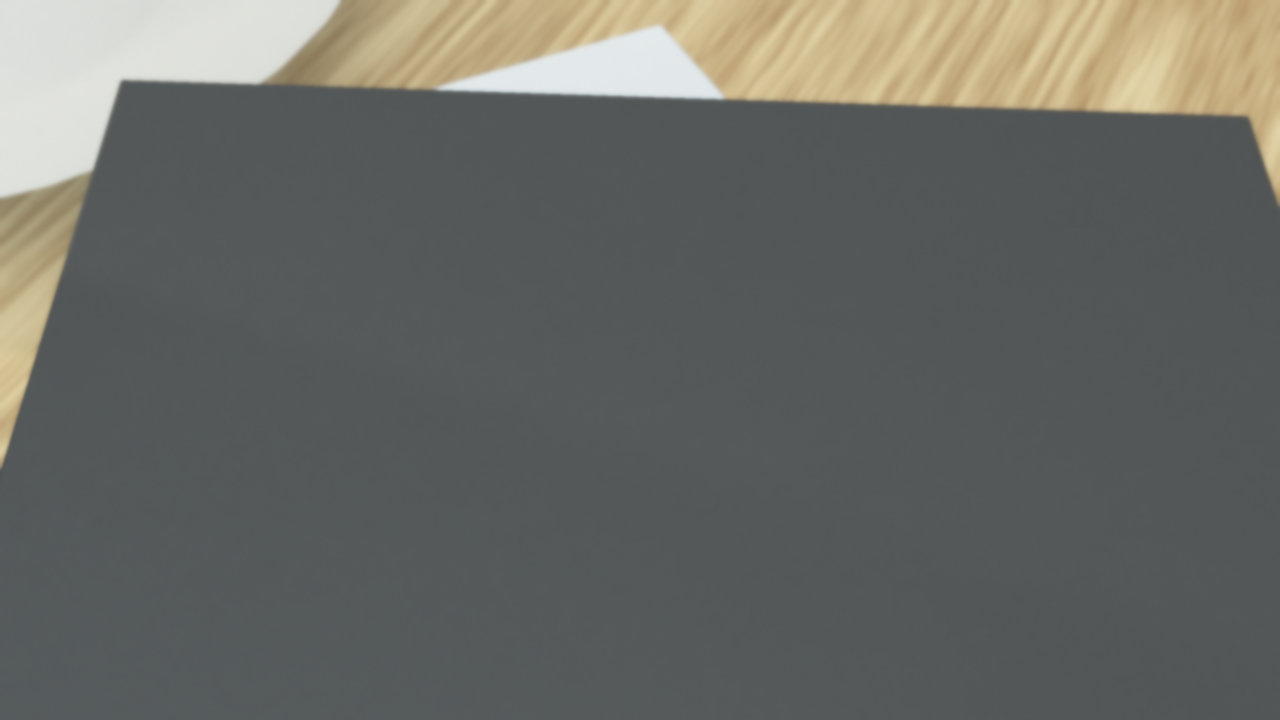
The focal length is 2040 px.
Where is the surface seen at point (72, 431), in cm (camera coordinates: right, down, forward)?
(-7.1, 0.9, 25.4)

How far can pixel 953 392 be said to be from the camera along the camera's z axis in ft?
0.869

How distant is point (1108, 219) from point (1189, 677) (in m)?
0.081

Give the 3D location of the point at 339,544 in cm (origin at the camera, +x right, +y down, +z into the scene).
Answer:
(-3.6, 2.2, 24.3)

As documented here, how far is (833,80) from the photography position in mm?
456

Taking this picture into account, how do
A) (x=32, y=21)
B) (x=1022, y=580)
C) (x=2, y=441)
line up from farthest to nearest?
(x=32, y=21) → (x=2, y=441) → (x=1022, y=580)

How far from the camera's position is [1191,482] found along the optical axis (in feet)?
0.837

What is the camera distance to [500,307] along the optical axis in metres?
0.273

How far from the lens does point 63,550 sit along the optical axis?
0.789 ft

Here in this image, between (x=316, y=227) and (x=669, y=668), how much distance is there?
8.9 cm

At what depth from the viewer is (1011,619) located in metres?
0.239

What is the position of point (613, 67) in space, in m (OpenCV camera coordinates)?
(-0.005, -0.053, 0.372)

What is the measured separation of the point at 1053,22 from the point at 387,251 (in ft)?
0.798

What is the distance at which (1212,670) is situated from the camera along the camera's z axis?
234mm

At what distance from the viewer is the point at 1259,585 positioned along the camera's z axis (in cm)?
24.4

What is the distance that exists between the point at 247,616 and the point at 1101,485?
0.105 m

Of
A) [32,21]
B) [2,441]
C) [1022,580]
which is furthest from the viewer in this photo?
[32,21]

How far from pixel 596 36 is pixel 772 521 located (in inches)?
9.34

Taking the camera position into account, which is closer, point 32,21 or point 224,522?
point 224,522

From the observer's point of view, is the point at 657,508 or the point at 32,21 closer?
the point at 657,508

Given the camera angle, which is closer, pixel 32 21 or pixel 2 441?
pixel 2 441

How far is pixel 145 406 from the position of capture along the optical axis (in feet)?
0.846

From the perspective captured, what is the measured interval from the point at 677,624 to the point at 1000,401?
2.23 inches
